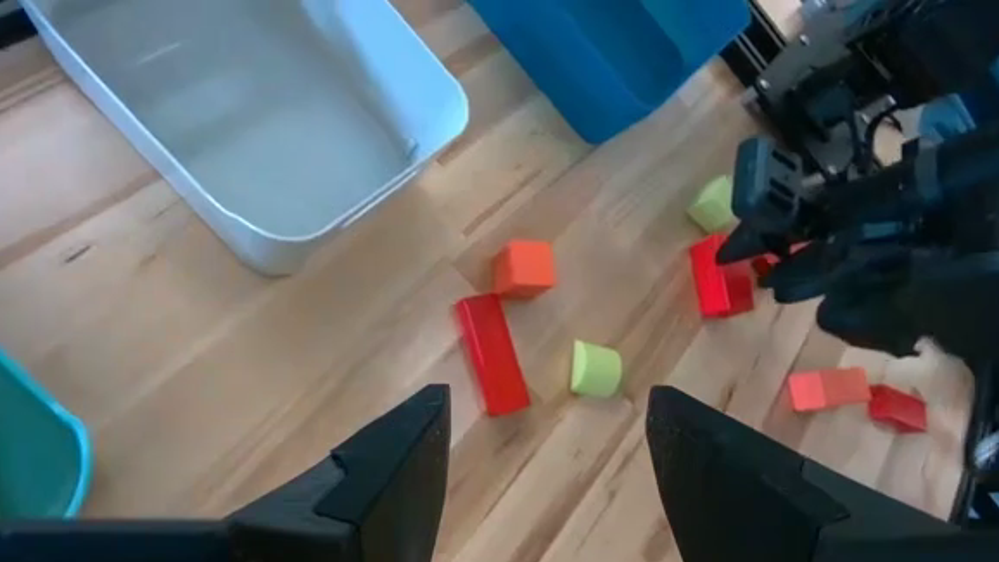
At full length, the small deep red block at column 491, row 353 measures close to 74 mm.
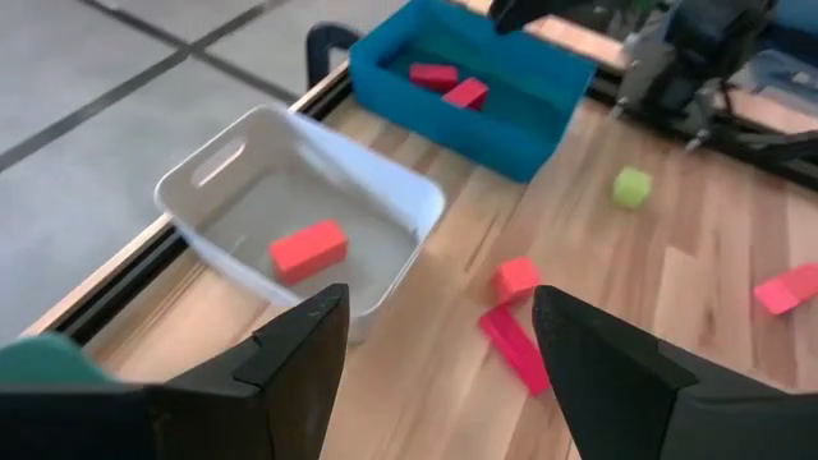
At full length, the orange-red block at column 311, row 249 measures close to 63 mm.
